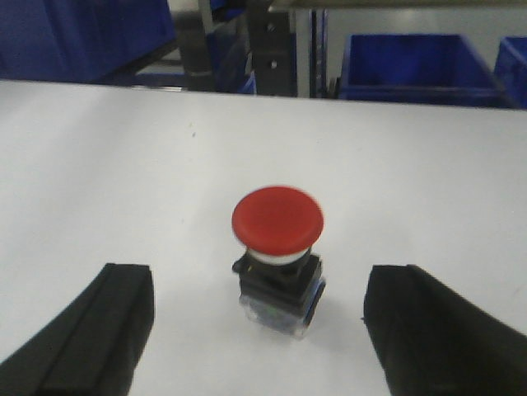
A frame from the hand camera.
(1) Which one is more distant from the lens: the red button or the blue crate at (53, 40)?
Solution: The blue crate
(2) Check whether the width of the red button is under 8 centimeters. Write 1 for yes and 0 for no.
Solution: 1
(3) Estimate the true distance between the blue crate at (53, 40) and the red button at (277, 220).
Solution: 47.1 centimeters
